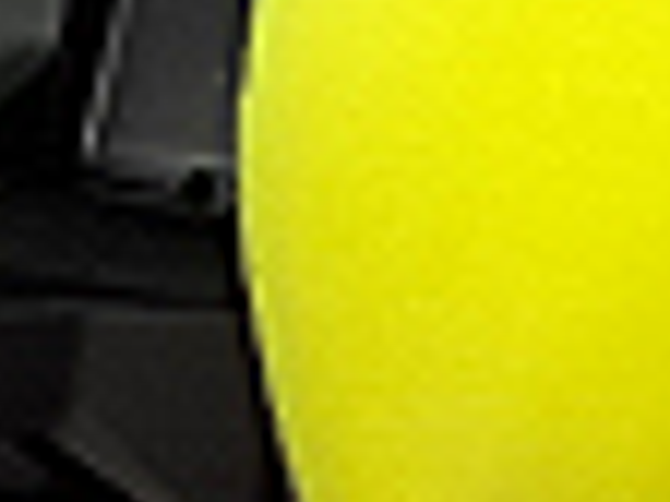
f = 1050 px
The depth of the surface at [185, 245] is 14.8 inches.
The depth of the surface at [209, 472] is 12.0 inches.
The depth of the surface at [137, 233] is 15.2 inches.
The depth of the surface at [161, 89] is 19.6 inches.
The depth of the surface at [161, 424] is 11.3 inches.
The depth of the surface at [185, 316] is 11.5 inches.
